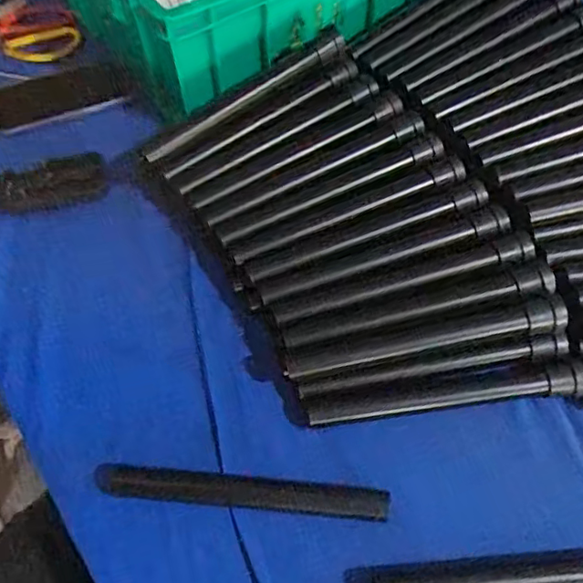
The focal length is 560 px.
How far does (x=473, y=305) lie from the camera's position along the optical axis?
1.617 ft

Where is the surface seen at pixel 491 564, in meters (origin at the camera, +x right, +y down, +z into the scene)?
(0.155, 0.212, 0.410)

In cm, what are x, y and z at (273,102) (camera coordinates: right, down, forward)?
(-1.6, -19.3, 60.7)

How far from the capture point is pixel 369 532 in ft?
1.386

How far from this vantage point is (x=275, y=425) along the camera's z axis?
481 millimetres

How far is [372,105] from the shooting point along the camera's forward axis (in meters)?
0.619

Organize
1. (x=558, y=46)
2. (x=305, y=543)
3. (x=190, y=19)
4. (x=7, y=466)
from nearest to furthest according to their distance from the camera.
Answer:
1. (x=305, y=543)
2. (x=190, y=19)
3. (x=558, y=46)
4. (x=7, y=466)

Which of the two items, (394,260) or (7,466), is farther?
(7,466)

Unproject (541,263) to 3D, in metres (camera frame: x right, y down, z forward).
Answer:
(0.228, -0.025, 0.503)

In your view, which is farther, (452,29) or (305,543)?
(452,29)

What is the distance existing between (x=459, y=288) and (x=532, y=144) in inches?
7.38

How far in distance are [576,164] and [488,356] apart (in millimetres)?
222

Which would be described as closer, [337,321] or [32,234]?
[337,321]

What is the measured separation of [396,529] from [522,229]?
0.974ft

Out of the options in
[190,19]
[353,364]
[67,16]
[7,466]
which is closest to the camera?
[353,364]

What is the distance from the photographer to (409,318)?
0.490 m

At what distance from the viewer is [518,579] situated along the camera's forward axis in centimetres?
39.6

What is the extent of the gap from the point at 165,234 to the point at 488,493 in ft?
1.266

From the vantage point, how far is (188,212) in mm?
566

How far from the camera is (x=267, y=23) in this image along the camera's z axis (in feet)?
2.046

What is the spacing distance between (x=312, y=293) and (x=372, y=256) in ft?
0.223

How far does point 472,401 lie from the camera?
0.476 meters

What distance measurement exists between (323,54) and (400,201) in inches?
7.30
